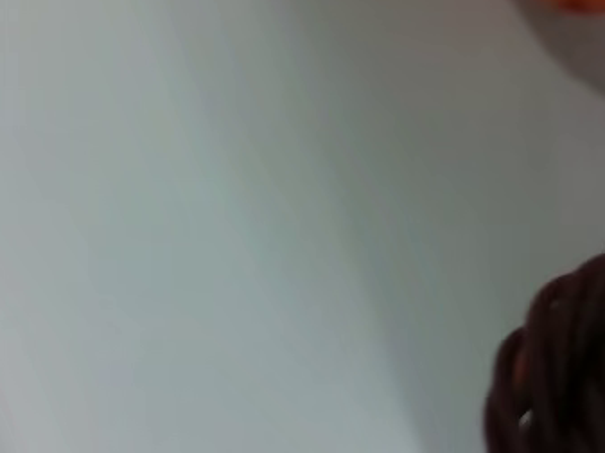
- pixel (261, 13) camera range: 32.3 centimeters
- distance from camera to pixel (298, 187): 31.2 centimeters
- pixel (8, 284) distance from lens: 30.0 centimeters
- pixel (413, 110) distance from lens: 32.0 centimeters
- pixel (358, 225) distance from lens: 31.1 centimeters
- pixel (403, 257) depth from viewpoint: 31.0 centimeters
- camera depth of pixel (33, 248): 30.3 centimeters
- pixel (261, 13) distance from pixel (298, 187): 5.4 centimeters
